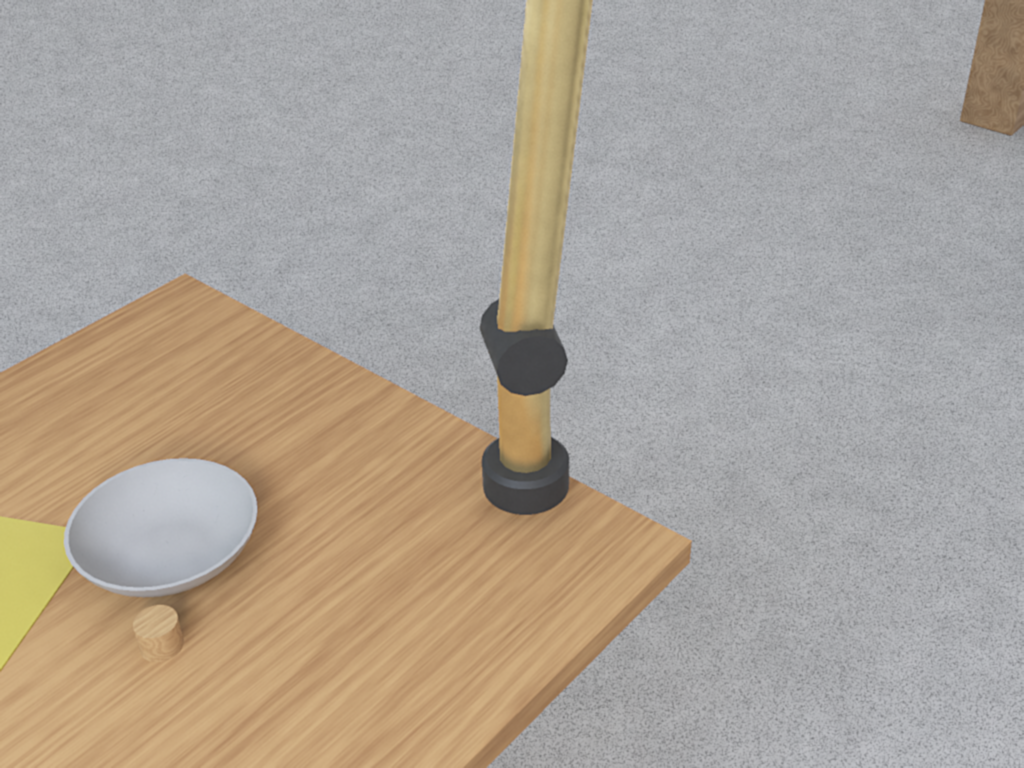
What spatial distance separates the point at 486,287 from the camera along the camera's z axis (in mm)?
2460

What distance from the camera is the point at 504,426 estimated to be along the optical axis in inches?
37.60

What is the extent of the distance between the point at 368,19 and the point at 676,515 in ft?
6.964

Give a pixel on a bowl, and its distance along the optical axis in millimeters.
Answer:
(161, 527), 981 millimeters

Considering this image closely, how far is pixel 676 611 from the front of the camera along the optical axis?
179.1cm

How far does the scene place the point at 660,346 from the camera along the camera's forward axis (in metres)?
2.293

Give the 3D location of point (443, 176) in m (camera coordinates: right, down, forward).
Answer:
(-0.152, -0.461, 2.818)

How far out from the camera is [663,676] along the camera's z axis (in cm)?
170.0

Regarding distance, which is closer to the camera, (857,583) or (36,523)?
(36,523)

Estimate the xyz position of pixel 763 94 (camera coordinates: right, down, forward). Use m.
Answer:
(0.616, -0.710, 3.111)

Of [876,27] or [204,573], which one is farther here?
[876,27]

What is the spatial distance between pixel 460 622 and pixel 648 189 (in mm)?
1968

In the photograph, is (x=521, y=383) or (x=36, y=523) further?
(x=36, y=523)

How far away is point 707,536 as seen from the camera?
6.257 ft

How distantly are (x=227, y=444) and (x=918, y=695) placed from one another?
104.2cm

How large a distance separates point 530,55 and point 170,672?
47.9 centimetres

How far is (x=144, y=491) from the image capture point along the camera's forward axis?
993 mm

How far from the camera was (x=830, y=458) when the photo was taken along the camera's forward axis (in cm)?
204.1
